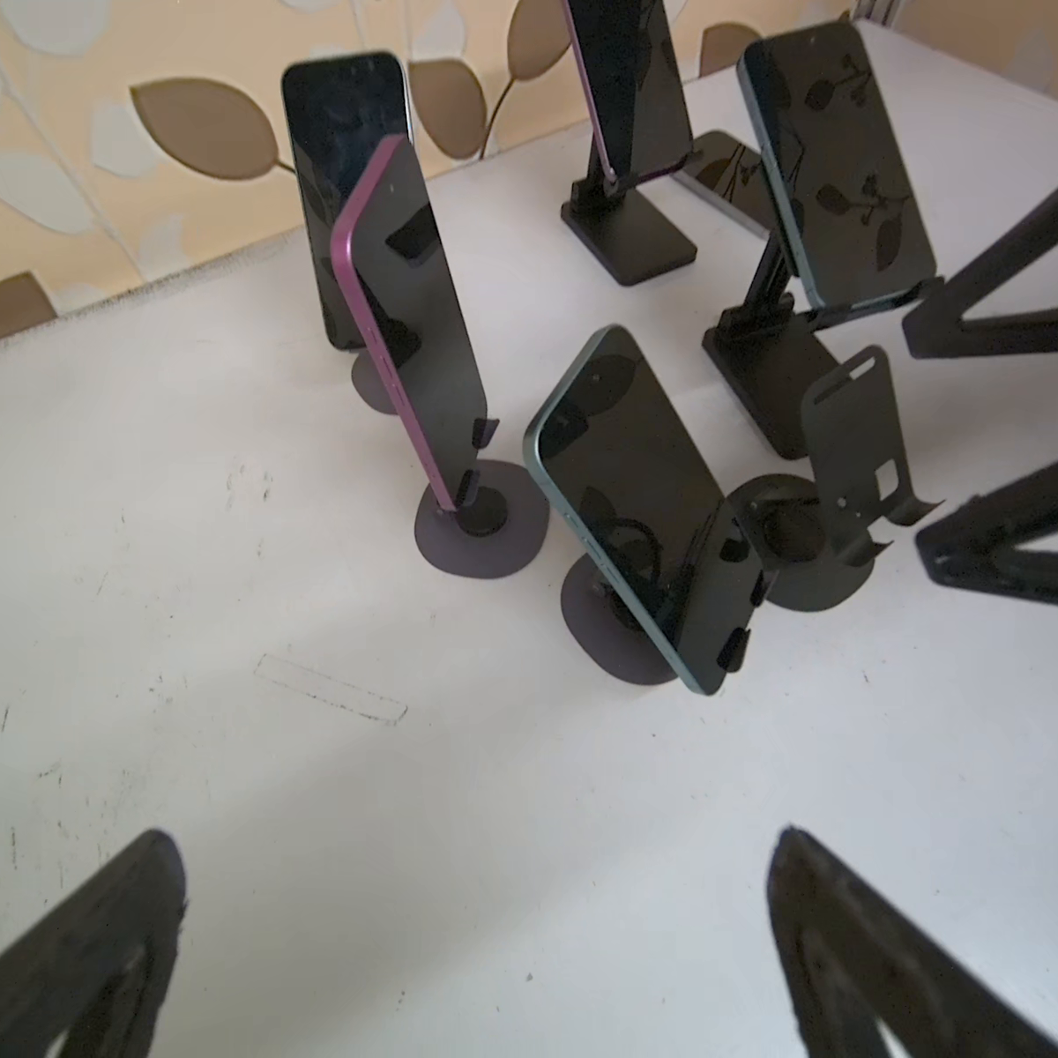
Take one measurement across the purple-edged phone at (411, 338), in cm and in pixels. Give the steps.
Physical span ≈ 14.7 cm
Edges: (363, 172), (460, 506)
Span in the image = √((460 − 363)² + (506 − 172)²) = 348 px
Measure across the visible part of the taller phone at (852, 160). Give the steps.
Physical span ≈ 7.4 cm
Edges: (772, 187), (898, 146)
Span in the image = √((898 − 772)² + (187 − 146)²) = 133 px
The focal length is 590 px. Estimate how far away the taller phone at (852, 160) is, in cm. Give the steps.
Distance from the camera = focal length × physical span ÷ span in the image = 590 × 7.4 ÷ 133 = 32.8 cm
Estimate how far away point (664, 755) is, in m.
0.289
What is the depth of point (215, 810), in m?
0.295
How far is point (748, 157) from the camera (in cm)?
53.3
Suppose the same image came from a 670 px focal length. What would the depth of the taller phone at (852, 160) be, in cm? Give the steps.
Distance from the camera = focal length × physical span ÷ span in the image = 670 × 7.4 ÷ 133 = 37.3 cm
